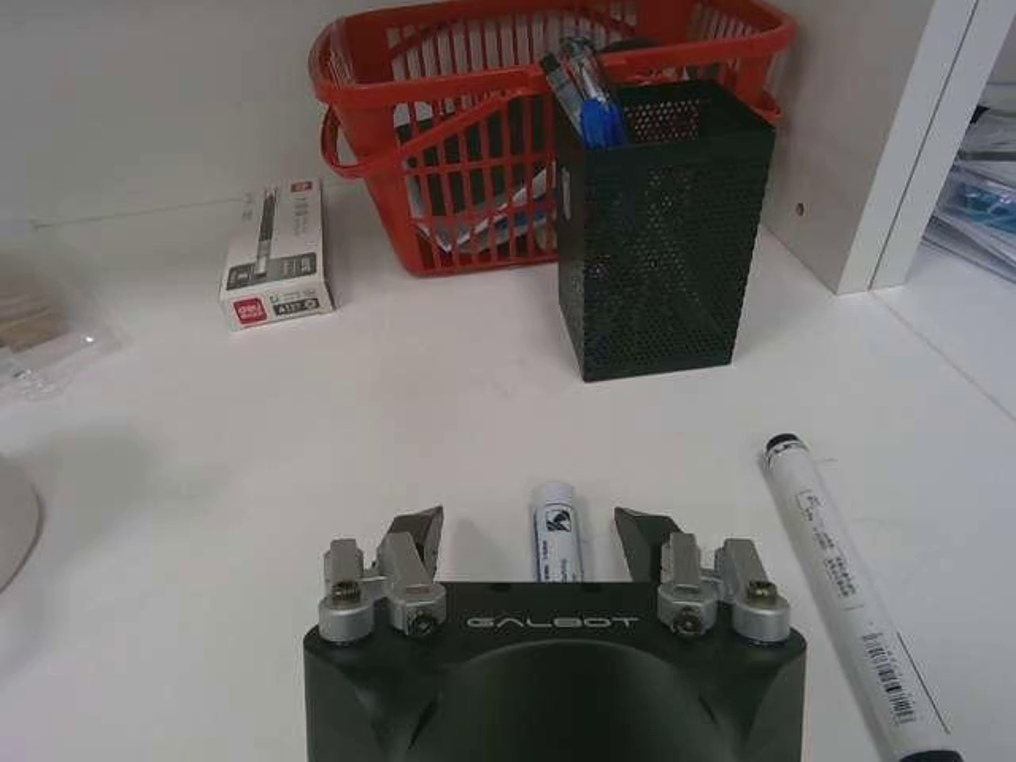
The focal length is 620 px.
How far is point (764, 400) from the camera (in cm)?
27.6
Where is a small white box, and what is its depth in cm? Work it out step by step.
Pixel: (273, 278)
Edge pixels: (228, 258), (321, 249)
Size in the image = √((321 - 228)² + (258 - 249)²) = 93 px
Actual size ≈ 5.6 cm
Depth = focal length × actual size / size in the image = 620 × 5.6 / 93 = 37.3 cm
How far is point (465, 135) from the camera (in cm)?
30.3
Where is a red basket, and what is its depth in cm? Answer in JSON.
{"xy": [438, 99], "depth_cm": 28.6}
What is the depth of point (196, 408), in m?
0.302
